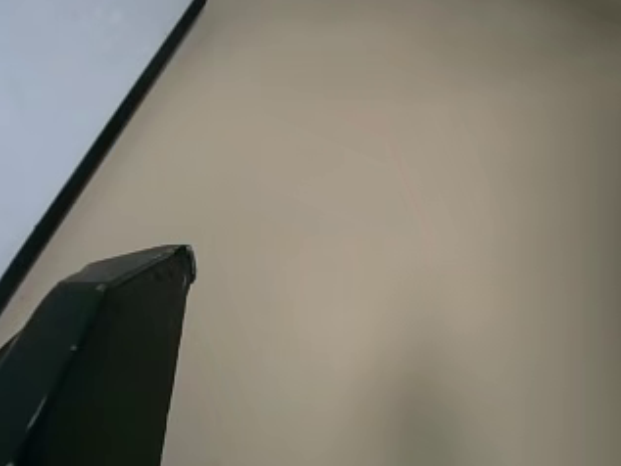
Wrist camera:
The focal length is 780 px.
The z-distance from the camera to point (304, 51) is 30 cm.
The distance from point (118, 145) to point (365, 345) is 12 cm.
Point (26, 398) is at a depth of 7 cm.
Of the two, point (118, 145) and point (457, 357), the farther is point (118, 145).
